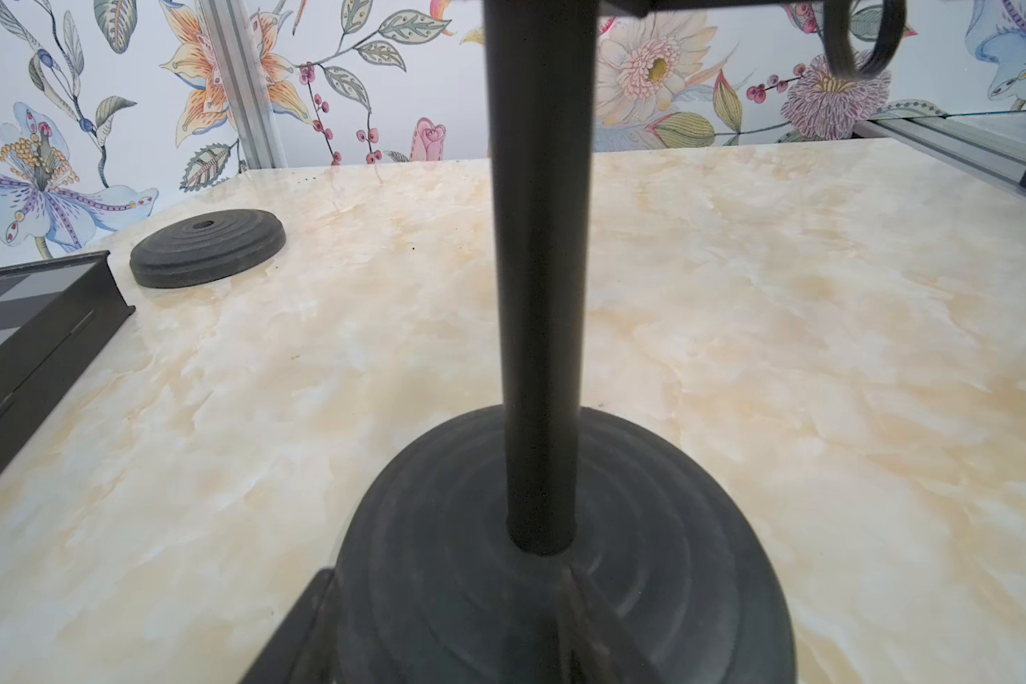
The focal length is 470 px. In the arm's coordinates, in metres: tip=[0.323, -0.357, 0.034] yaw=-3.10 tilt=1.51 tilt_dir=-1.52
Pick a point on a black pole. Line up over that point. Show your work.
Black pole: pixel (540, 20)
Going straight down, the gripper lands at: (457, 627)
Offset right in the image ≈ 0.020 m
Offset up in the image ≈ 0.010 m
Image right, in the arm's axes = (cos(yaw), sin(yaw)) = (cos(-3.10), sin(-3.10)) = (-0.999, -0.042)
Image up, in the arm's axes = (-sin(yaw), cos(yaw)) = (0.042, -0.999)
Move = offset right × image right + offset up × image up = 0.020 × (-0.999, -0.042) + 0.010 × (0.042, -0.999) = (-0.020, -0.011) m
Goal = tip + move = (0.323, -0.357) + (-0.020, -0.011) = (0.303, -0.368) m
Distance to move = √((-0.020)² + (-0.011)²) = 0.023 m
Lined up before moving (within 0.02 m)? 0.023 ≥ 0.02, so no
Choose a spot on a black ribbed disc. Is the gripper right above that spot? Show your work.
Black ribbed disc: pixel (212, 246)
Going straight down, the gripper lands at: (457, 627)
Offset right in the image ≈ -0.172 m
Offset up in the image ≈ 0.260 m
Image right, in the arm's axes = (cos(yaw), sin(yaw)) = (cos(-3.10), sin(-3.10)) = (-0.999, -0.042)
Image up, in the arm's axes = (-sin(yaw), cos(yaw)) = (0.042, -0.999)
Move = offset right × image right + offset up × image up = -0.172 × (-0.999, -0.042) + 0.260 × (0.042, -0.999) = (0.183, -0.253) m
Goal = tip + move = (0.323, -0.357) + (0.183, -0.253) = (0.506, -0.610) m
Distance to move = √(0.183² + (-0.253)²) = 0.312 m
Lined up (within 0.02 m)? 0.312 ≥ 0.02, so no
